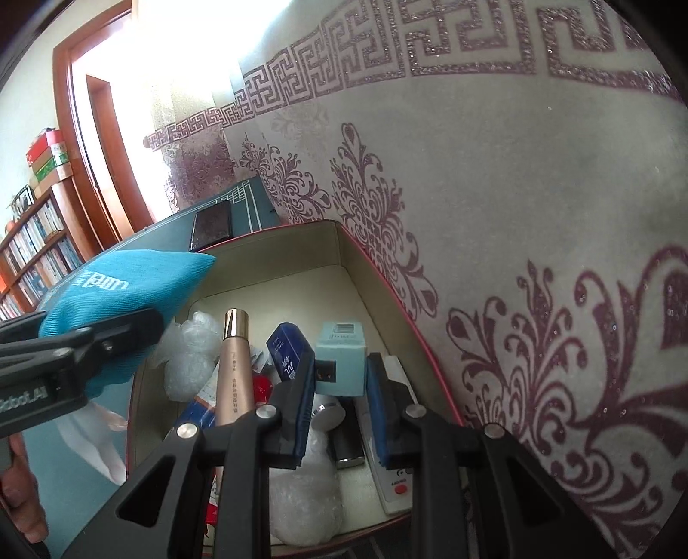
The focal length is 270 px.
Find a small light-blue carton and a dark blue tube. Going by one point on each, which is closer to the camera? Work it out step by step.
Small light-blue carton: at (342, 361), depth: about 11.4 cm
Dark blue tube: at (286, 348), depth: about 17.3 cm
Compare the depths: 11.4 < 17.3
Closer: small light-blue carton
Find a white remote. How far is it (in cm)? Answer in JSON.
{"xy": [396, 482], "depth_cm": 11.8}
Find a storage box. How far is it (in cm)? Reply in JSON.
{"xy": [336, 241], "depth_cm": 26.0}
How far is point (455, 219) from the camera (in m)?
0.09
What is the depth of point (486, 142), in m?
0.06
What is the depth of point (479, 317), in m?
0.09
